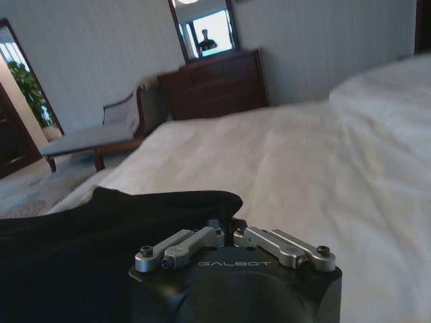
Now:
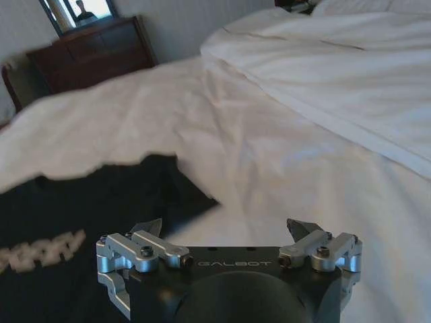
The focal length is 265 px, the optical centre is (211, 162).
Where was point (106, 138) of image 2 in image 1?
[239, 192]
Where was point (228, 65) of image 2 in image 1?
[379, 126]
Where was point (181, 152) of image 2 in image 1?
[337, 243]
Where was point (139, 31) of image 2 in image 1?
[258, 64]
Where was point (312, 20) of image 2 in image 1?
out of view
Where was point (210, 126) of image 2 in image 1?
[371, 214]
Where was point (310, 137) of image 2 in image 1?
out of view
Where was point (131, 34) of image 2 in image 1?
[250, 66]
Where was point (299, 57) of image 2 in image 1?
out of view
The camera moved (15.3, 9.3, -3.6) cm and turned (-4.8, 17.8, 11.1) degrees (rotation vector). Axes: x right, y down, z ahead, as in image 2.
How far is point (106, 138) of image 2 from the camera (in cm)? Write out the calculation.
Match in image 1: (239, 192)
Lens distortion: small
With the camera's turn undone = (239, 192) rotated by (4.8, -17.8, -11.1) degrees = (160, 172)
Disparity in x = 160 − 106 = 54 px
Pixels from centre = 160 − 211 = -51 px
Depth = (focal length × move right − pixels from centre × move ahead) / disparity = (265 × 15.3 − (-51) × (-3.6)) / 54 = (4054.5 − 183.6) / 54 = 3870.9 / 54 = 71.7 cm
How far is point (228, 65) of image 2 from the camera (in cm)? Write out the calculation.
Match in image 1: (379, 126)
Lens distortion: small
With the camera's turn undone = (379, 126) rotated by (4.8, -17.8, -11.1) degrees = (272, 88)
Disparity in x = 272 − 228 = 44 px
Pixels from centre = 272 − 211 = 61 px
Depth = (focal length × move right − pixels from centre × move ahead) / disparity = (265 × 15.3 − 61 × (-3.6)) / 44 = (4054.5 − (-219.6)) / 44 = 4274.1 / 44 = 97.1 cm
